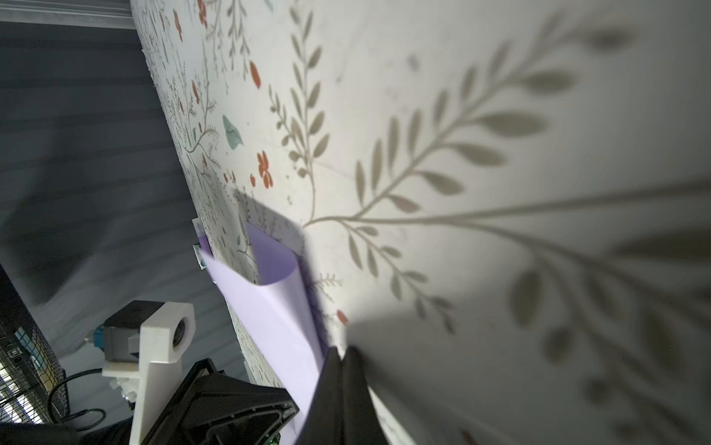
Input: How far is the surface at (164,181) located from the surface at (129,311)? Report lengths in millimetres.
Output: 475 millimeters.
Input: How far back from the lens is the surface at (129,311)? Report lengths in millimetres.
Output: 171 millimeters.
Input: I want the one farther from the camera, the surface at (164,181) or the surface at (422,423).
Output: The surface at (164,181).
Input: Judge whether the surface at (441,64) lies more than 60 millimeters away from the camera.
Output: No.
